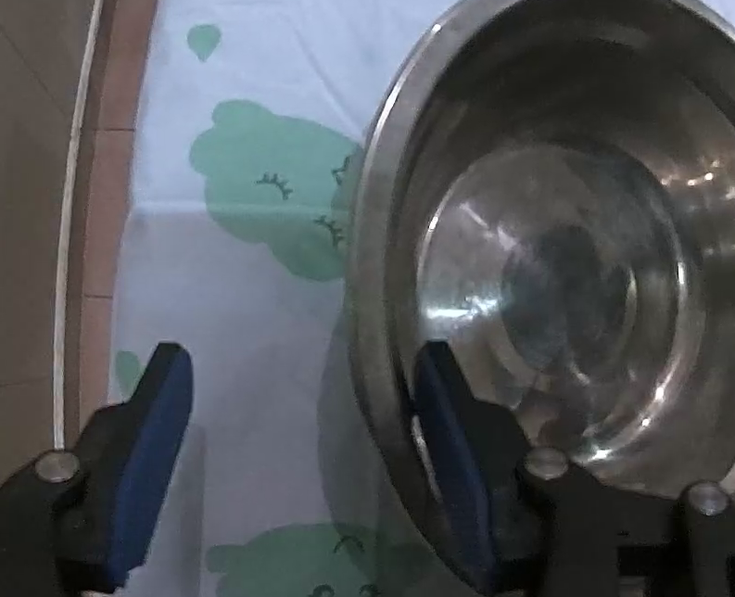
distance from the point at [18, 338] to the point at [222, 243]?
[a] 115.3 centimeters
[b] 82.1 centimeters
[c] 41.6 centimeters
[d] 58.4 centimeters
-> [d]
So how far away from us is the point at [525, 401] in this picture?
[a] 10.7 centimeters
[b] 17.7 centimeters
[c] 29.2 centimeters
-> [b]
How far is it from the point at [438, 394] over to the point at [60, 507]?
[a] 6.8 centimeters
[b] 13.9 centimeters
-> [a]
Need depth of the point at [60, 507] from the camera.
[a] 7.0 centimeters
[b] 14.8 centimeters
[c] 1.6 centimeters
[d] 3.3 centimeters
-> [a]
Can you estimate how far the point at [614, 381] is from the point at [525, 401]?
[a] 0.8 centimeters
[b] 1.3 centimeters
[c] 2.2 centimeters
[d] 3.6 centimeters
-> [d]
Which object lies further away from the lens, the point at [614, 381] or the point at [222, 243]?
[a] the point at [614, 381]
[b] the point at [222, 243]
-> [a]
camera to the point at [18, 338] distance pls
[a] 33.3 centimeters
[b] 59.7 centimeters
-> [b]
